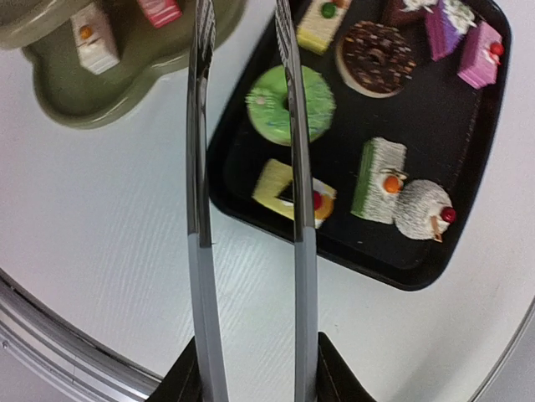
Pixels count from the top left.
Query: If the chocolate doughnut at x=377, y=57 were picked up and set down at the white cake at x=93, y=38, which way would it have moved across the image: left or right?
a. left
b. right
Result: a
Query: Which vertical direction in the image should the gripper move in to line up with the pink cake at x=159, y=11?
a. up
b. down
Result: a
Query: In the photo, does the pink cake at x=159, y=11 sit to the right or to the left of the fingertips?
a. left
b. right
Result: a
